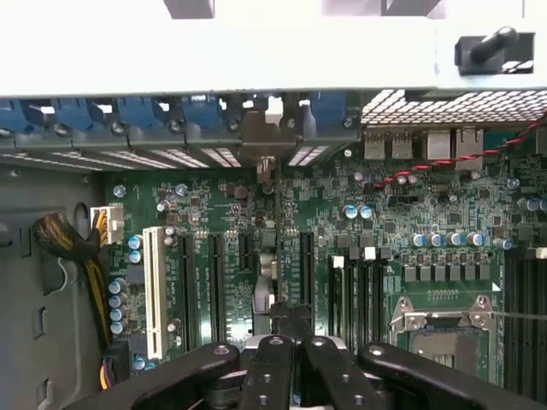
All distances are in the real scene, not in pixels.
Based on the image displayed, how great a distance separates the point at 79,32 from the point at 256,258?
17.3cm

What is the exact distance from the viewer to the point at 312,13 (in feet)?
0.791

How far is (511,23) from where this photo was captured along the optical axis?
0.081 meters

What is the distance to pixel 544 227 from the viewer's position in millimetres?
233

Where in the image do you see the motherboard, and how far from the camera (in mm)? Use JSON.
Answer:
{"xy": [428, 214], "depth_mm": 232}

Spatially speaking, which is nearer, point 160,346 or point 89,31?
point 89,31

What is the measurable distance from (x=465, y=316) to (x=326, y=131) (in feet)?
0.628

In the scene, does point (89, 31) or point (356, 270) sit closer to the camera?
point (89, 31)

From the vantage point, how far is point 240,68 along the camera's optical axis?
0.078 m

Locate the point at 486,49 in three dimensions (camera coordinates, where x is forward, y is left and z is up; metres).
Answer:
(0.077, -0.050, 0.037)

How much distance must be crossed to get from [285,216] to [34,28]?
0.569 ft

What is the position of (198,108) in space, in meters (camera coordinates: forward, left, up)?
(0.108, 0.024, 0.032)

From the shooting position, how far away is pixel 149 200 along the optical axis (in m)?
0.229

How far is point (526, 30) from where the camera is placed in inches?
3.19

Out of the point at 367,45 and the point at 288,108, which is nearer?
the point at 367,45

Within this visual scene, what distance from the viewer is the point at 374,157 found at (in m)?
0.214

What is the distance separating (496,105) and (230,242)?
6.61 inches

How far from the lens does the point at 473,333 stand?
0.234 metres
